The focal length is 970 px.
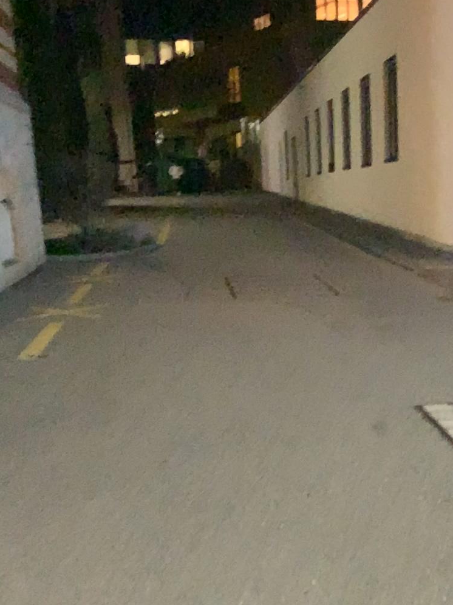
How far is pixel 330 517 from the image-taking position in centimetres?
394

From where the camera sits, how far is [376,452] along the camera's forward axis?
15.5ft

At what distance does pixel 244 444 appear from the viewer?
16.2ft

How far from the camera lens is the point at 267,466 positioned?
4599mm

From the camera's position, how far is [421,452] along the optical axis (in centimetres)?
469

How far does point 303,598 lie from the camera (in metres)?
3.17

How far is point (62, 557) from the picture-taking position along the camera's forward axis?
11.9 ft
